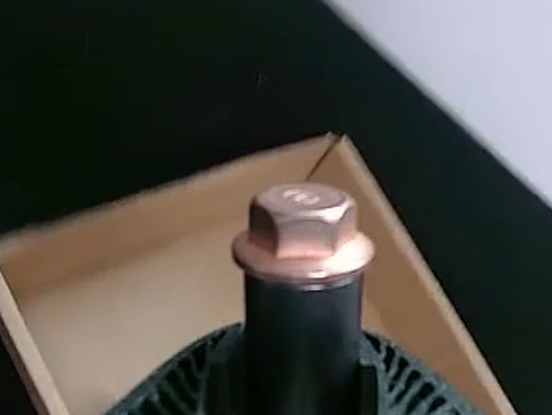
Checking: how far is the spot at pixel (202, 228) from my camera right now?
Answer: Approximately 13.0in.
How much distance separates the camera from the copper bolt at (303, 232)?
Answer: Approximately 4.4in.
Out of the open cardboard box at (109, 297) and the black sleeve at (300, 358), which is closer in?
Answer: The black sleeve.
